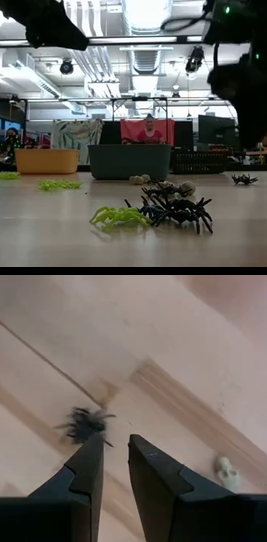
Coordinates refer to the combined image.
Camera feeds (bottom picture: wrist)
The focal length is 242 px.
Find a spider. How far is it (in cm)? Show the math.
Position in the image: (83, 423)
Edge pixels: (66, 416), (105, 434)
Size in the image = √((105 − 66)² + (434 − 416)²) = 43 px
Actual size ≈ 2.8 cm
Depth = focal length × actual size ÷ size in the image = 242 × 2.8 ÷ 43 = 15.8 cm
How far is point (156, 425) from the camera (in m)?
0.154
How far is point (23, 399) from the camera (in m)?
0.166
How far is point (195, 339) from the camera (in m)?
0.142
